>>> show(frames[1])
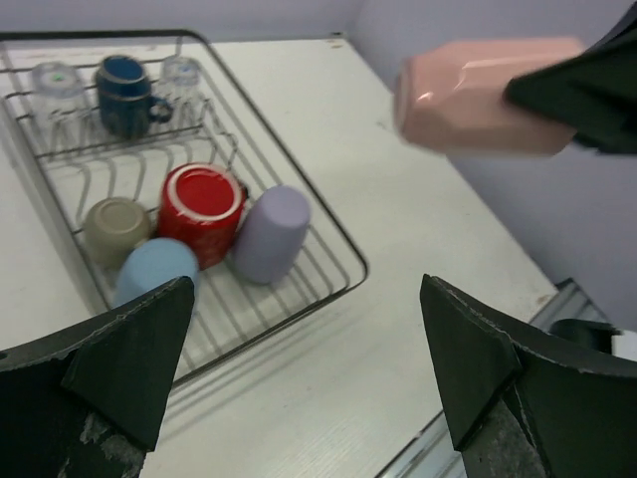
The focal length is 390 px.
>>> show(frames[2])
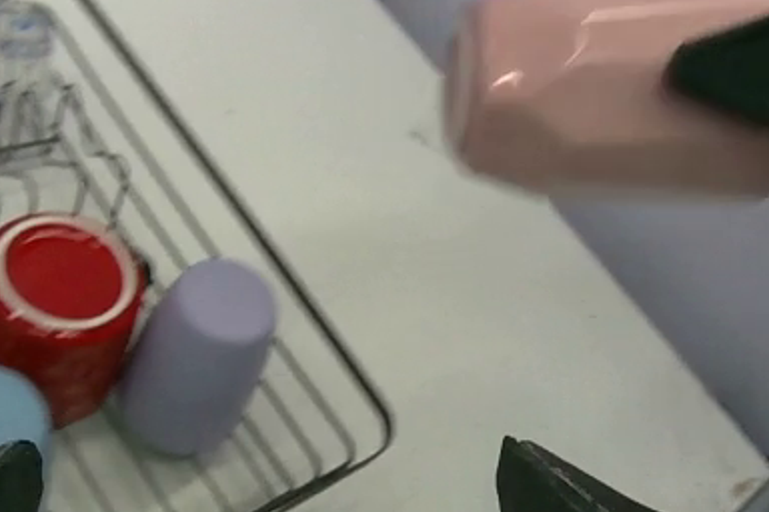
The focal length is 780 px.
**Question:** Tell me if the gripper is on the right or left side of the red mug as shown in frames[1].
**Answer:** Right

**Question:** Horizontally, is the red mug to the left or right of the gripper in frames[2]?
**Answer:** Left

